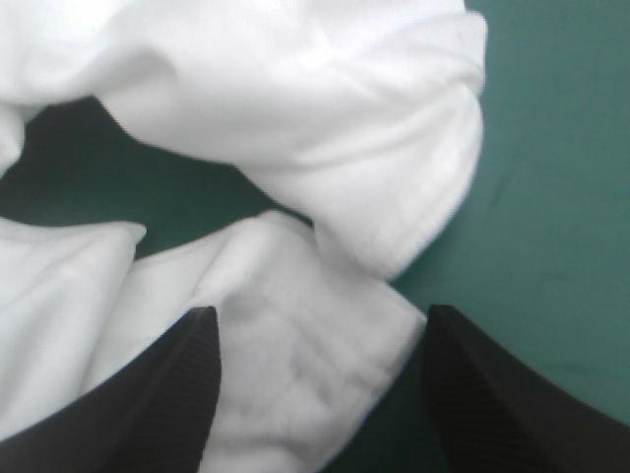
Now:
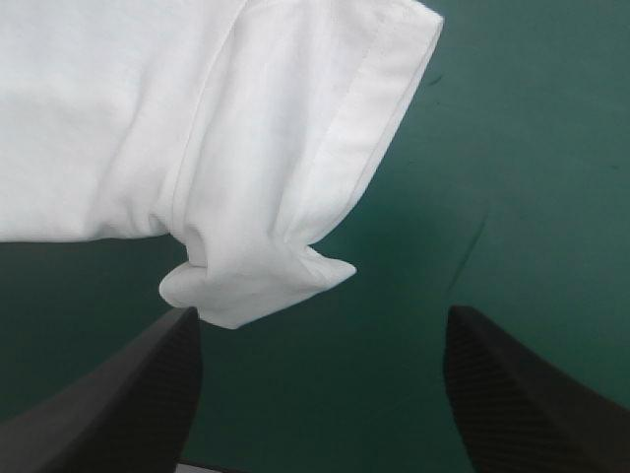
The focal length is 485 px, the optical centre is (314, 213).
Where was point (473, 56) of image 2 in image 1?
out of view
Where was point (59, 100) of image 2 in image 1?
out of view
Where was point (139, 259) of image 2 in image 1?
out of view
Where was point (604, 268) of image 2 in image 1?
out of view
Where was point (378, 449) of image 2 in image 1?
out of view
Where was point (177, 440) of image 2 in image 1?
on the gripper
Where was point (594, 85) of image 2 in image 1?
out of view
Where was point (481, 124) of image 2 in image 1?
out of view
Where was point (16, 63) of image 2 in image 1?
out of view
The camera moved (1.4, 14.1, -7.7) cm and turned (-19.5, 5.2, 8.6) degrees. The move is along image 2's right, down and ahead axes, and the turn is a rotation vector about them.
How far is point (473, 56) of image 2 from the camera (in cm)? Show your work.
In image 1: out of view, so can't triangulate
Depth by eye ≈ 21.7 cm
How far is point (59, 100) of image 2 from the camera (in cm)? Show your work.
In image 1: out of view, so can't triangulate
Depth by eye ≈ 23.1 cm
